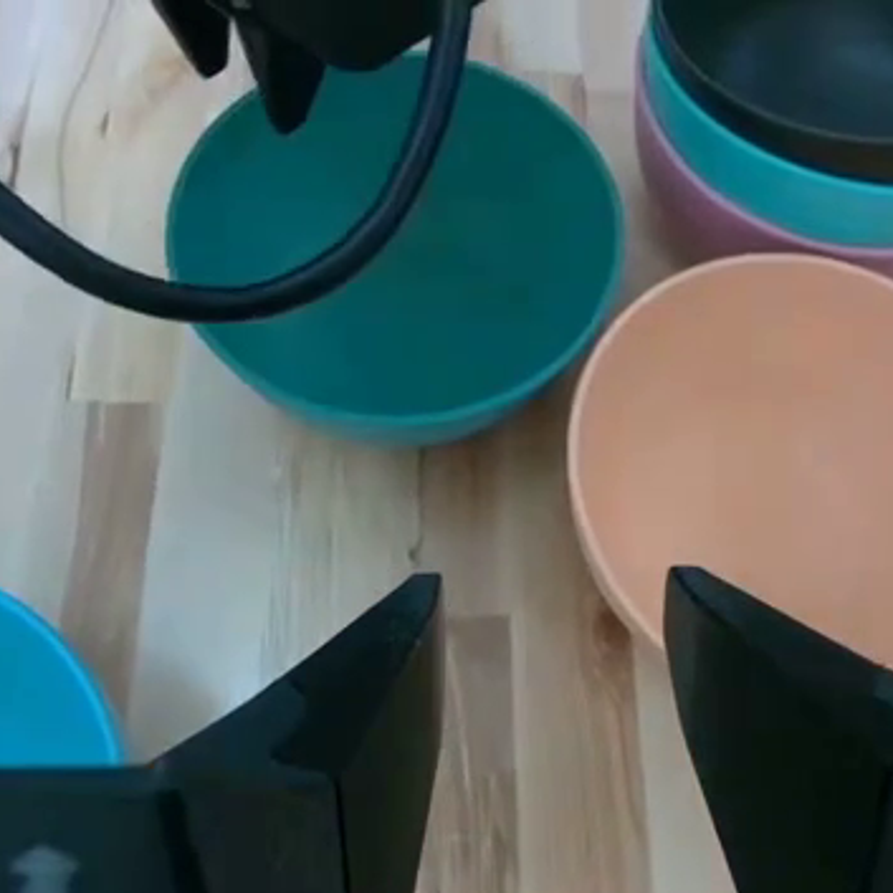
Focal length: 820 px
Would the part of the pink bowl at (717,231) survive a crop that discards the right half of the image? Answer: No.
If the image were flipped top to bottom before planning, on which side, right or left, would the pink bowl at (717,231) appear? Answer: Right.
